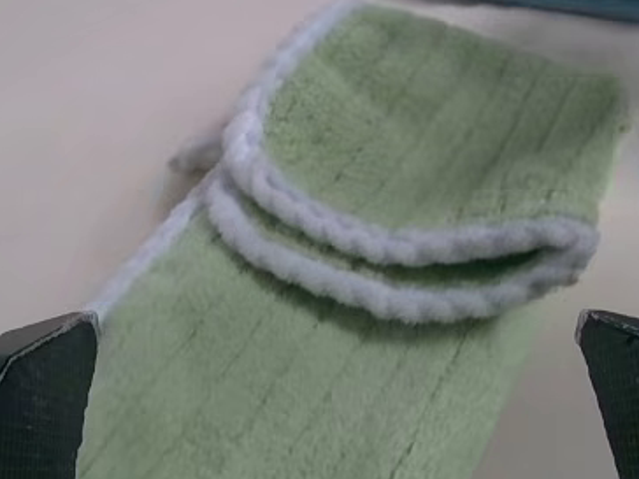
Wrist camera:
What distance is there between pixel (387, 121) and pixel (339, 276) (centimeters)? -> Straight line: 7.2 centimeters.
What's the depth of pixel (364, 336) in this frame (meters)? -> Close to 0.174 meters.
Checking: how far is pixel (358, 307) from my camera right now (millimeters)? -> I'd estimate 179 millimeters.
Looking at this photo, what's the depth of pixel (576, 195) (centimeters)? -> Approximately 20.3 centimeters.
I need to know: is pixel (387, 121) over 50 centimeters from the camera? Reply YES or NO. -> NO.
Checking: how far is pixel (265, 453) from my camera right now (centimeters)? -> Close to 15.0 centimeters.
